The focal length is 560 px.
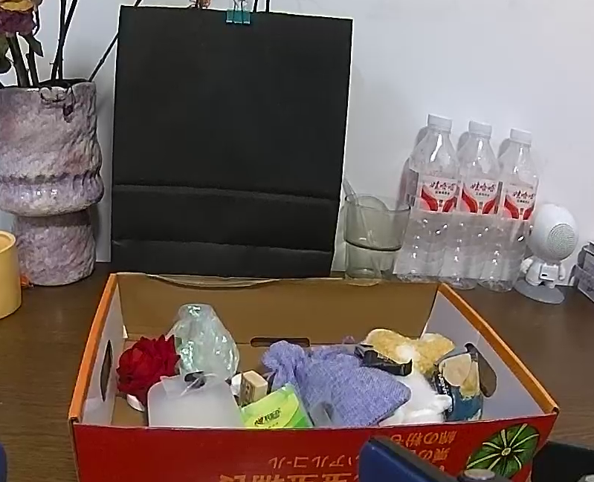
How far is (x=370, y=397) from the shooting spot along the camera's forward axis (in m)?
0.379

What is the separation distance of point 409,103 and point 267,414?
491 millimetres

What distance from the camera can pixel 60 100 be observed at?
1.806 feet

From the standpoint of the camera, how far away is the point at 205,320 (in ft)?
1.439

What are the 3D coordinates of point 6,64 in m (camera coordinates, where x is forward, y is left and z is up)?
(0.524, 0.304, 0.202)

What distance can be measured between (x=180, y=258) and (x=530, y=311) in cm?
47.4

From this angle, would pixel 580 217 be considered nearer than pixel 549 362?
No

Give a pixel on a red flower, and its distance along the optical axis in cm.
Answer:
(146, 362), 40.9 cm

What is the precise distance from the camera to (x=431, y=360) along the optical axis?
446 millimetres

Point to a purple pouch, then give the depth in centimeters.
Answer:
(336,388), 39.9 centimeters

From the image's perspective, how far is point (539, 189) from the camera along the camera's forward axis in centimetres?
78.8

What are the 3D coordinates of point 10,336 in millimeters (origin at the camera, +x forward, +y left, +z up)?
(499, 286, -94)

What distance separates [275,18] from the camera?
0.572m

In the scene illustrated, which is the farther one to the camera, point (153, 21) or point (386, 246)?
point (386, 246)

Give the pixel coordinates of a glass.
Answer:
(369, 236)

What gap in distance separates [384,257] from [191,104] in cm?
30.9

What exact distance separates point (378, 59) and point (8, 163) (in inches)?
18.78

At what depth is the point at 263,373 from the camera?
0.491 metres

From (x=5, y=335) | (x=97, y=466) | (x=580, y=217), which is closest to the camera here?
(x=97, y=466)

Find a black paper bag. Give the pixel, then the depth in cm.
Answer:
[228,143], 60.0 cm

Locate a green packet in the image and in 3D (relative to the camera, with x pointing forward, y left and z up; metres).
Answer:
[276,411], at (0.388, 0.012, -0.122)

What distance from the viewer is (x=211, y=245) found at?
62.6cm
